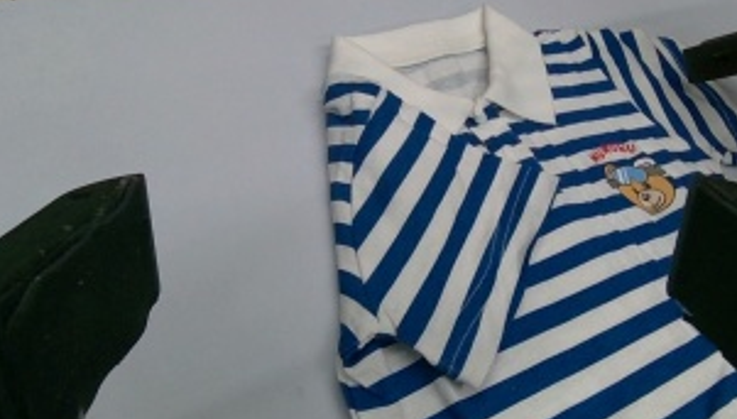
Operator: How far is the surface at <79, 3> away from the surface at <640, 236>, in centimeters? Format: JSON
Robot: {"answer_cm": 30}
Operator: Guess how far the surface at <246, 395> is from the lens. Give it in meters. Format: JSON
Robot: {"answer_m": 0.18}
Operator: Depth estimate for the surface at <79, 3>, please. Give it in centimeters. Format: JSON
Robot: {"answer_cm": 27}
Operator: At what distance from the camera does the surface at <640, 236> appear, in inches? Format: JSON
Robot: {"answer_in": 10}
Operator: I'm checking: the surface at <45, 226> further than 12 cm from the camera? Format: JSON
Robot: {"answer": false}
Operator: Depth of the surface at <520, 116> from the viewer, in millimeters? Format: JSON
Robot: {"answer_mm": 288}
